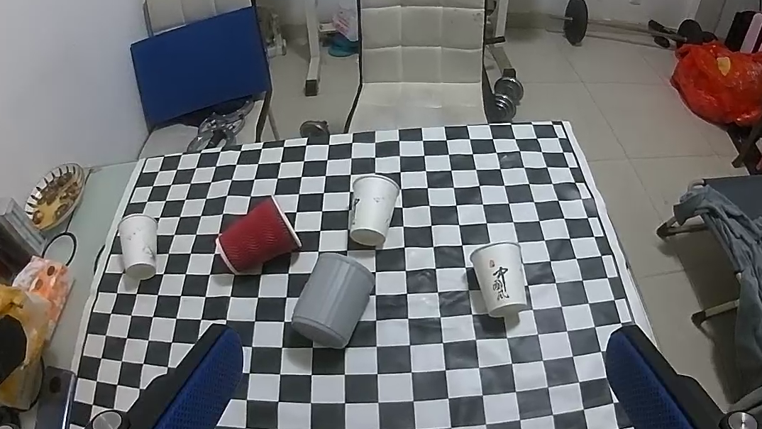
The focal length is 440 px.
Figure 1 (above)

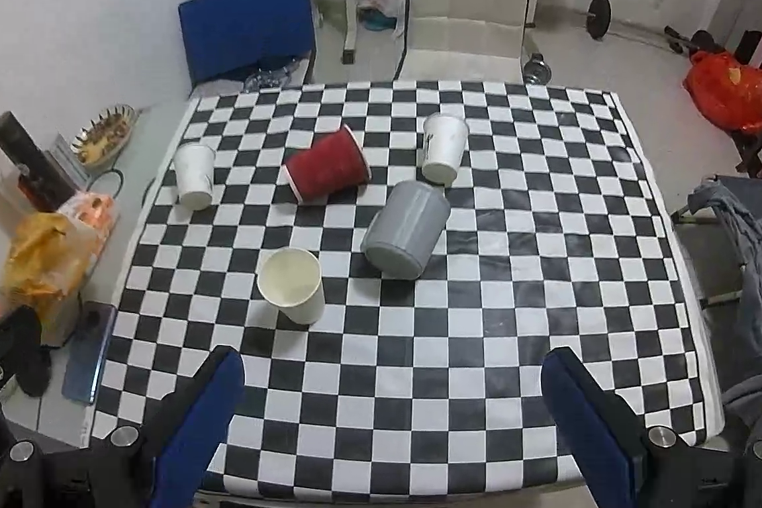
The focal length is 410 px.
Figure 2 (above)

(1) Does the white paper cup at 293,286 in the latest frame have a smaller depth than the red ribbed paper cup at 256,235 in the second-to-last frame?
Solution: Yes.
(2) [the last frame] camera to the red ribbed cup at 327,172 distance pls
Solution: 23.4 inches.
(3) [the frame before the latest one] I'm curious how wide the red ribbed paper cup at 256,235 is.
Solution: 3.3 inches.
